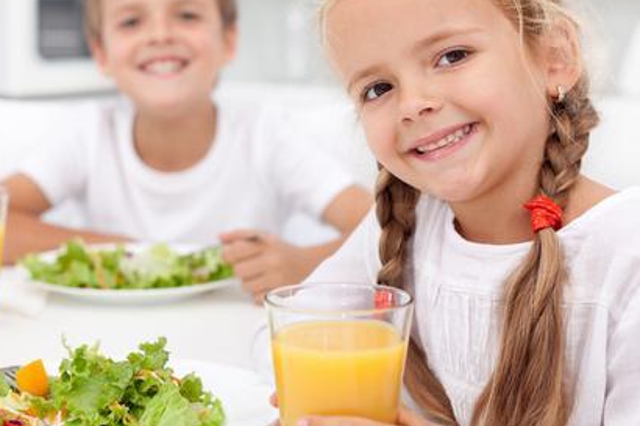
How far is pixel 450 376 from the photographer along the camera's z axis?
1153mm

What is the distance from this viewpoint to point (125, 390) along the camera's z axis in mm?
972

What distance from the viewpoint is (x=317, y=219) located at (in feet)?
6.87

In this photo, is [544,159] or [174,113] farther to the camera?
[174,113]

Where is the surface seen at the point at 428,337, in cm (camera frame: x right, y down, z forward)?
(11, 12, 117)

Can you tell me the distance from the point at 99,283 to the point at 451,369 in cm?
58

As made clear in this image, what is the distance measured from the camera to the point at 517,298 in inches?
41.6

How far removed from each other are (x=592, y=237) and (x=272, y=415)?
1.03 ft

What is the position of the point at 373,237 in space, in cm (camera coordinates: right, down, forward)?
(6, 3, 126)

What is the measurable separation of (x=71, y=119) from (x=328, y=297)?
138 cm

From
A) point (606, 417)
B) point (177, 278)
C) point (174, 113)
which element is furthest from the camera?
point (174, 113)

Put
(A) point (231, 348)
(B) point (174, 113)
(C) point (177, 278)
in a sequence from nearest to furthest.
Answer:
(A) point (231, 348) < (C) point (177, 278) < (B) point (174, 113)

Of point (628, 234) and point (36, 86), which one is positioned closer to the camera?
point (628, 234)

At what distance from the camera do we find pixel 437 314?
1.16 m

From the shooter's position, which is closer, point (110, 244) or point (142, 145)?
point (110, 244)

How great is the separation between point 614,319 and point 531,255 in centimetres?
9

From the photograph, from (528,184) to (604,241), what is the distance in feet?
0.42

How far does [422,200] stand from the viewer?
1250 millimetres

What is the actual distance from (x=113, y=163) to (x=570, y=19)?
4.07 feet

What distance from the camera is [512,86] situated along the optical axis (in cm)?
107

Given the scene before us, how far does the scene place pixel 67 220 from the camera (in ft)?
7.66

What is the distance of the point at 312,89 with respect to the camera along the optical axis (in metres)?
3.56

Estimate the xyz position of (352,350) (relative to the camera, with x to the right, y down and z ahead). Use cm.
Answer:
(2, 10, 86)
